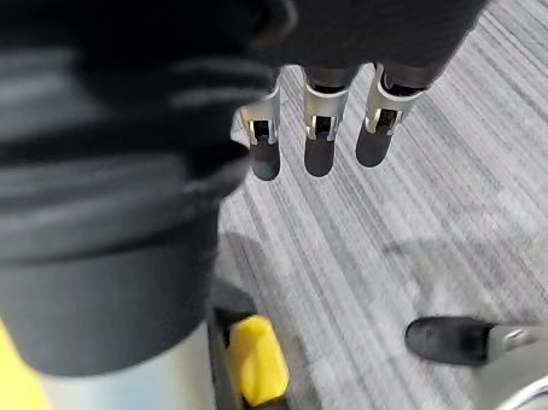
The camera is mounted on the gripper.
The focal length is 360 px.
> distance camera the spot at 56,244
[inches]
roughly 1.9 in
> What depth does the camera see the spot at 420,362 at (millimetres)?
roughly 518 mm
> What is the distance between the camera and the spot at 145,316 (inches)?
roughly 2.2 in
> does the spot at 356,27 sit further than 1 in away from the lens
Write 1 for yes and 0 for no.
1
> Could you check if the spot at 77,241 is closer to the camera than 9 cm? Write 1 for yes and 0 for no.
1
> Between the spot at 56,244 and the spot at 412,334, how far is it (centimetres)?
roughly 56.0 cm
